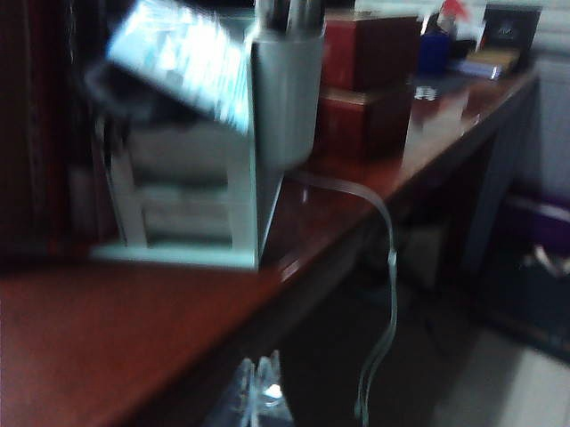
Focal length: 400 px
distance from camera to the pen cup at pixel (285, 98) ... 29.1cm
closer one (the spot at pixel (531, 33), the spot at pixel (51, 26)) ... The spot at pixel (51, 26)
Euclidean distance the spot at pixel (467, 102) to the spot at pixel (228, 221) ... 70.8cm
